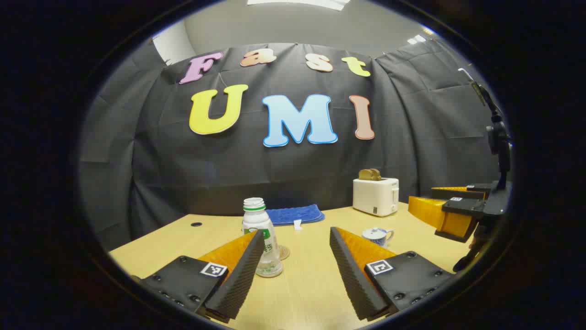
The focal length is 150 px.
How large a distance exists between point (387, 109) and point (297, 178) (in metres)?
0.747

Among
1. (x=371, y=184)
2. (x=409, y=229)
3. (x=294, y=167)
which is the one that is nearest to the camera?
(x=409, y=229)

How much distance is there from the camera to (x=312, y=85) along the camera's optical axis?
2.281 ft

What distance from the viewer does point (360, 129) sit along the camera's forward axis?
2.357 ft

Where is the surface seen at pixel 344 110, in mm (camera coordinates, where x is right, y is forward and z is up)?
(273, 710, 361)

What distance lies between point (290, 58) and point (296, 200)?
98.1 centimetres

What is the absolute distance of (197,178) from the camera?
0.648 metres

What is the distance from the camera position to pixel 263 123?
2.216ft

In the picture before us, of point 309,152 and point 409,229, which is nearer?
point 409,229

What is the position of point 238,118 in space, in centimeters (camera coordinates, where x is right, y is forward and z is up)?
(-28.5, 66.8, 29.2)

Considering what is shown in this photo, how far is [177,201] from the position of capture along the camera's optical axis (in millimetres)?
636

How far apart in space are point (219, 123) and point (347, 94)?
0.731 meters

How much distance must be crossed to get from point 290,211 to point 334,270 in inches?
16.61

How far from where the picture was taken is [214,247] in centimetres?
35.4

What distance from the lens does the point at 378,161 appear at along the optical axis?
2.376ft

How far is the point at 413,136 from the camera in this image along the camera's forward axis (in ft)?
2.264

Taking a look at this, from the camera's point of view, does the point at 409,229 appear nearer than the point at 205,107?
Yes
